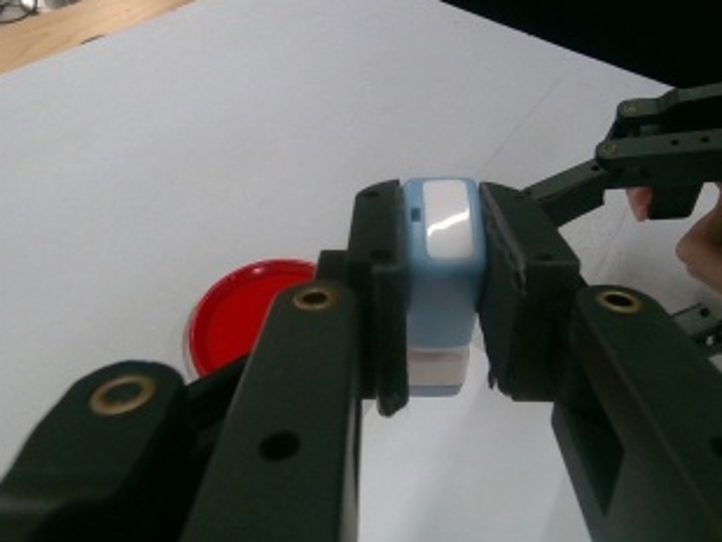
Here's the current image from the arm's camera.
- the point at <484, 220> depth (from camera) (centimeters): 10.8
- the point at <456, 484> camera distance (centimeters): 19.5
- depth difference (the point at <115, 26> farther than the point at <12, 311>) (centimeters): 20.6
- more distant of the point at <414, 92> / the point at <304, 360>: point at <414, 92>
